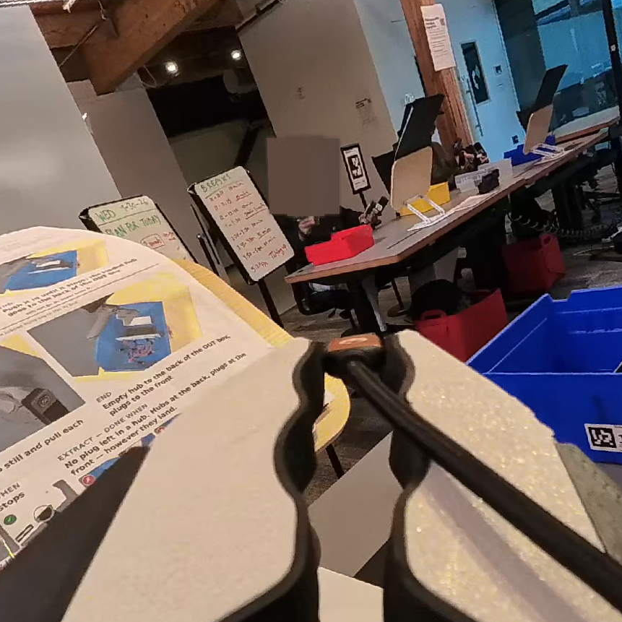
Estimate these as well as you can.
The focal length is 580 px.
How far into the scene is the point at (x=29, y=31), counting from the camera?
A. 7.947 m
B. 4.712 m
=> B.
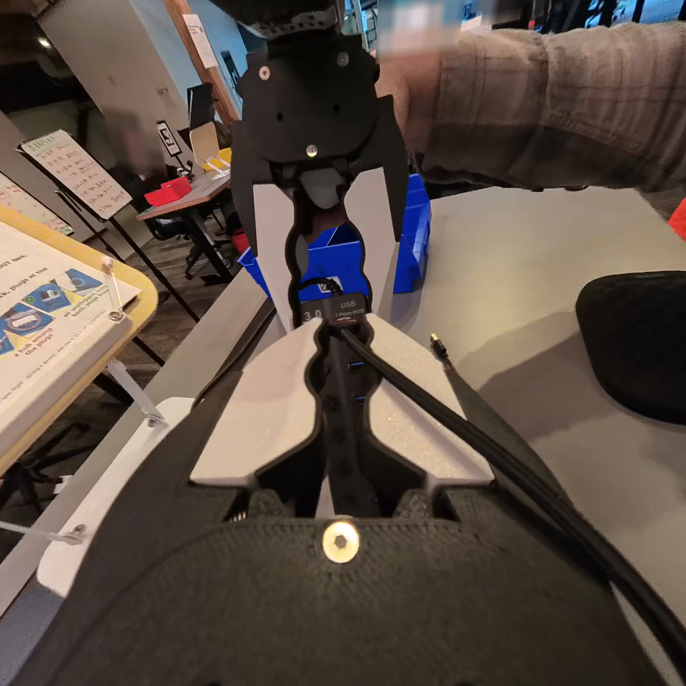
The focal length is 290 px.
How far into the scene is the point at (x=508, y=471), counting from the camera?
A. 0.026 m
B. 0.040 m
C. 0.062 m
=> C.
